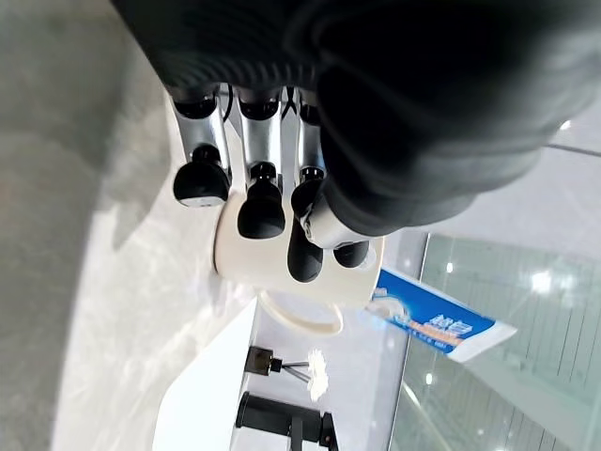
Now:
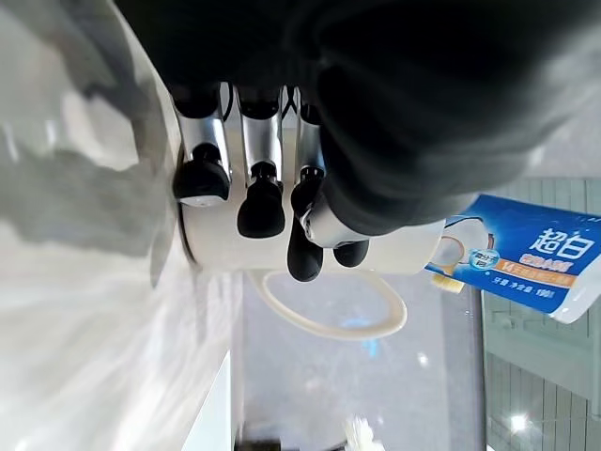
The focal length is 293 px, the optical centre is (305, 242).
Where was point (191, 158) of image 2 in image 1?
on the gripper
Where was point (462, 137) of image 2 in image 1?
on the gripper
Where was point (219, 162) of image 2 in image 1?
on the gripper
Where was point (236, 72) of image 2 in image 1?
on the gripper
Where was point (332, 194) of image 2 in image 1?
on the gripper
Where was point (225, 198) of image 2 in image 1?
on the gripper
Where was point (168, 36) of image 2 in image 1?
on the gripper
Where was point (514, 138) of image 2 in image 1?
on the gripper
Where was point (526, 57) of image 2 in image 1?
on the gripper
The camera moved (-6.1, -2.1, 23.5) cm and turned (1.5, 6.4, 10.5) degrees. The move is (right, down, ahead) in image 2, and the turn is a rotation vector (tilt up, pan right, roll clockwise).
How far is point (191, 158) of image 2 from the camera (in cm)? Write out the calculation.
In image 1: it moves with the camera, so can't triangulate
Depth ≈ 12.8 cm
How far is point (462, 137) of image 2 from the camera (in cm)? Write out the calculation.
In image 1: it moves with the camera, so can't triangulate
Depth ≈ 4.7 cm
